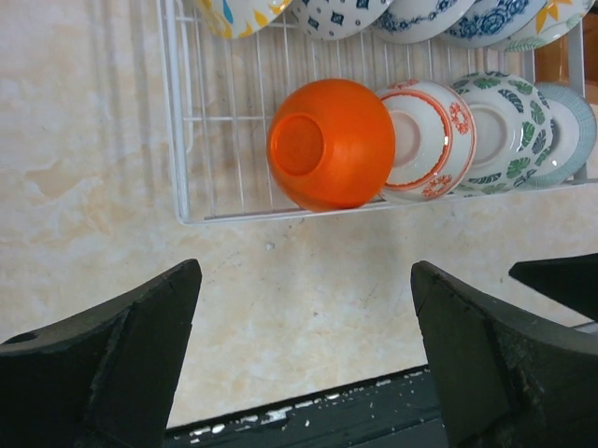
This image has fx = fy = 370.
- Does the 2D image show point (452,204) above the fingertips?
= Yes.
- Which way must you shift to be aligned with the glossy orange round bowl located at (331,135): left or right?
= right
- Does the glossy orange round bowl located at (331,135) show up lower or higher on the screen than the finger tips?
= Higher.
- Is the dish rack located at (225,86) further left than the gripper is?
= Yes.
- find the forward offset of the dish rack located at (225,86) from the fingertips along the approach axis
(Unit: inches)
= 10.0
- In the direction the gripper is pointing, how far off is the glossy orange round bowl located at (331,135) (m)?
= 0.130
